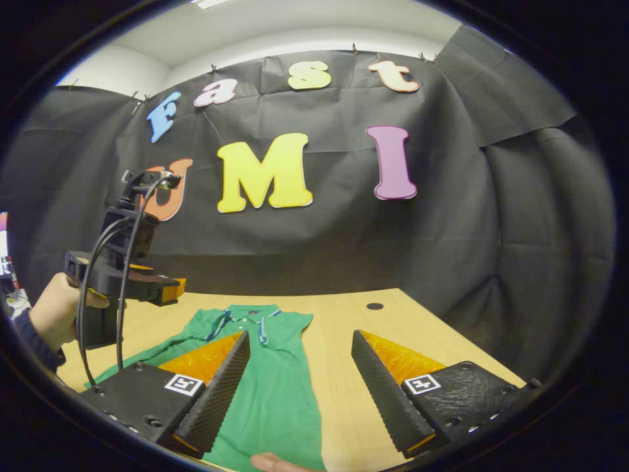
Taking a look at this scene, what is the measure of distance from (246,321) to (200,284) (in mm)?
350

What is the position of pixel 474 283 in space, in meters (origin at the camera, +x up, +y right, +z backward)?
(-0.202, 0.632, -0.619)

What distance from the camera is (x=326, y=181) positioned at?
69.7cm

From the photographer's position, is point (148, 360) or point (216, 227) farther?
point (216, 227)

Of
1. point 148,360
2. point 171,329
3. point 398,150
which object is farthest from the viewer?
point 398,150

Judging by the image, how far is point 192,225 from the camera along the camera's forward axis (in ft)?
2.35

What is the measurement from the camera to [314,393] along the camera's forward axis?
0.831 ft

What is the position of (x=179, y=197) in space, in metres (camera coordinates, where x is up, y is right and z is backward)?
(0.185, -0.553, -0.722)

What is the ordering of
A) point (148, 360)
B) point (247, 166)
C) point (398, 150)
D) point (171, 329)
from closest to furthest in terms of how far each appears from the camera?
point (148, 360) < point (171, 329) < point (398, 150) < point (247, 166)

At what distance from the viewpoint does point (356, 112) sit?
2.267 ft

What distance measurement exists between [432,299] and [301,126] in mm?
901

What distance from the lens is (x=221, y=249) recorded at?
712 millimetres

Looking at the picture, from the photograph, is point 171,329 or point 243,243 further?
point 243,243

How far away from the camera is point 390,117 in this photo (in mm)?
666

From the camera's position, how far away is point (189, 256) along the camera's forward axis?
2.326 ft

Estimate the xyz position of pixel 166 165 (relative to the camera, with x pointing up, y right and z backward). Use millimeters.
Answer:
(378, -672, -733)

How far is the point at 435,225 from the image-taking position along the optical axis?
2.162ft

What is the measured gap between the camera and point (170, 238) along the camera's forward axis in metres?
0.71

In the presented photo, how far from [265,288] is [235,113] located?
86.0 centimetres

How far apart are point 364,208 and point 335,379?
1.859ft

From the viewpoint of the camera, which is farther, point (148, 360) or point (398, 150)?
point (398, 150)

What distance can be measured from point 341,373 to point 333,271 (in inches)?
17.52

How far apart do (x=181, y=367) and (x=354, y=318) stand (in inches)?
20.76
